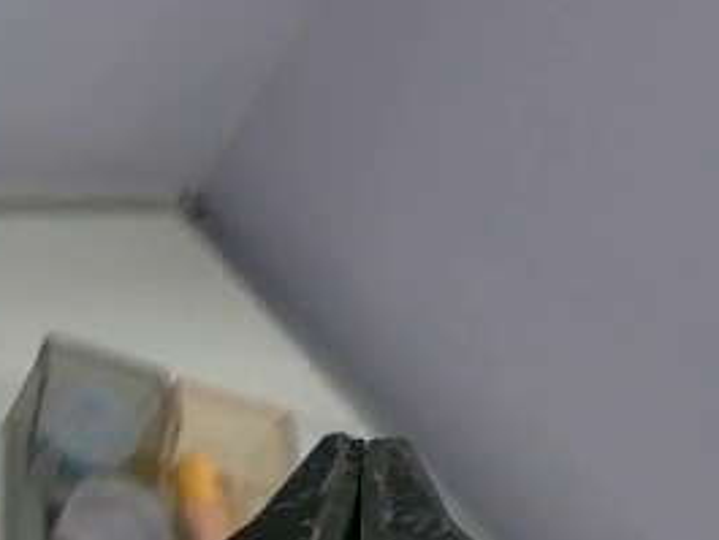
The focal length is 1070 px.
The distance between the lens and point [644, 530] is 80 cm.
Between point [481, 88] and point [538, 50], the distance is 6 cm.
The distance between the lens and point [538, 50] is 83 cm.
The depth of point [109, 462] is 58 cm.
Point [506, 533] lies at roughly 87 cm from the camera.
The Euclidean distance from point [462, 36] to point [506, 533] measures 41 cm.
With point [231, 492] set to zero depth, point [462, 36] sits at 19 cm.
